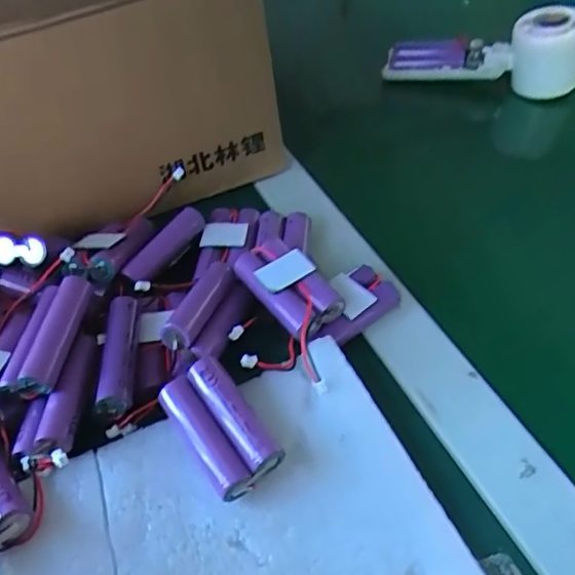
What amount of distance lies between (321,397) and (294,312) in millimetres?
59

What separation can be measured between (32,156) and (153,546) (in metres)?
0.326

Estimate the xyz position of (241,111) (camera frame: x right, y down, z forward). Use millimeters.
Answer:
(-41, -157, 524)

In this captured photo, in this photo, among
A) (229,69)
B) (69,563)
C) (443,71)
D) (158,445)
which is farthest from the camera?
(443,71)

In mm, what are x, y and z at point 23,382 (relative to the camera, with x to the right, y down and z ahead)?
(-134, 48, 296)

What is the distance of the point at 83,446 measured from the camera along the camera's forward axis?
30.7 cm

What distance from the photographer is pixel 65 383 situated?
304mm

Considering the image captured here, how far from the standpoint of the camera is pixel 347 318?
340 millimetres

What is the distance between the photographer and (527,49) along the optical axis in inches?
19.24

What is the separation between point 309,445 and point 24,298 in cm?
18.8

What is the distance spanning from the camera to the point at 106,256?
36.4 cm

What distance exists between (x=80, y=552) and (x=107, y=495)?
0.027m

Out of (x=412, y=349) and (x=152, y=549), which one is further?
(x=412, y=349)

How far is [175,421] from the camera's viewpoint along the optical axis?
0.312 m

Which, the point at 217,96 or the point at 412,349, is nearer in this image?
the point at 412,349

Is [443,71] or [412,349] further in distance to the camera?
[443,71]

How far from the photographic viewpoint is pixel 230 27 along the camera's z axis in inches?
15.83

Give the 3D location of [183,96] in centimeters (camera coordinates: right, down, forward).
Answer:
(-8.3, -15.2, 46.5)

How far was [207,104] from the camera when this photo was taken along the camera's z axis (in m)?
0.491

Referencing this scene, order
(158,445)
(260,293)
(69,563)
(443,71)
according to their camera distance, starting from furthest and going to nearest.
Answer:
(443,71) > (260,293) > (158,445) > (69,563)

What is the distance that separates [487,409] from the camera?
0.313m

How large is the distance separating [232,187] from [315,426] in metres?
0.215

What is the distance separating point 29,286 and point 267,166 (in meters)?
0.194
